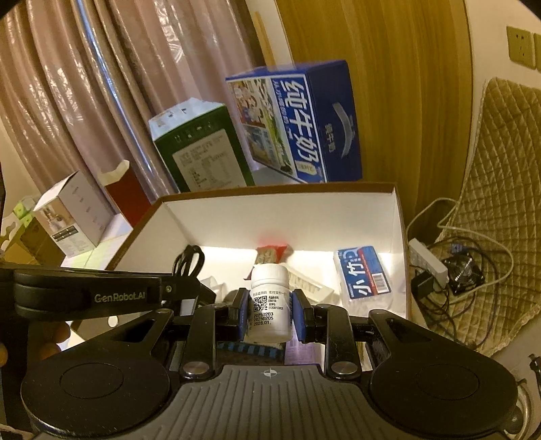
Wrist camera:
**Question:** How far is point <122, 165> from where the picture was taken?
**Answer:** About 50.5 cm

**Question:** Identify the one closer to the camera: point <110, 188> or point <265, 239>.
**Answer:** Point <265, 239>

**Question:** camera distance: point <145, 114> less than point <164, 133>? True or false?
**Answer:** False

